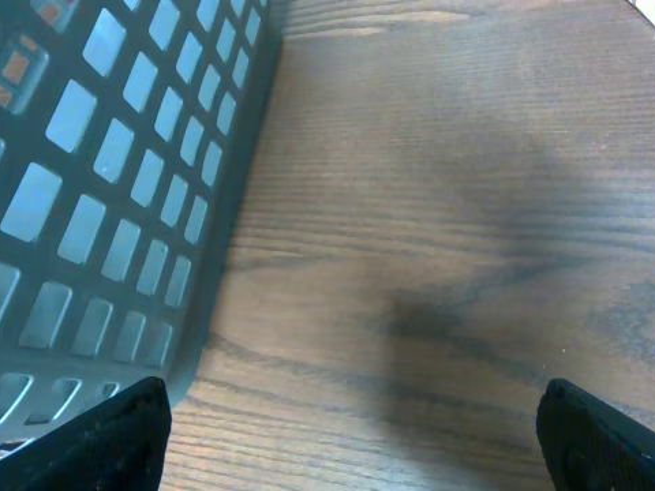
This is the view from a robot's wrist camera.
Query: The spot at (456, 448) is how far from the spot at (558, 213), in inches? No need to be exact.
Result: 5
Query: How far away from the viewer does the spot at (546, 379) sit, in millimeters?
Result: 201
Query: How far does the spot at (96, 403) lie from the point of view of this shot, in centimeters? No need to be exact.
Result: 19
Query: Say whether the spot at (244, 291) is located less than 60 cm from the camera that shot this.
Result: Yes.
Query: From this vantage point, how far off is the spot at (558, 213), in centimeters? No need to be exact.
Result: 23
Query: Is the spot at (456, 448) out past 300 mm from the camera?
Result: No.
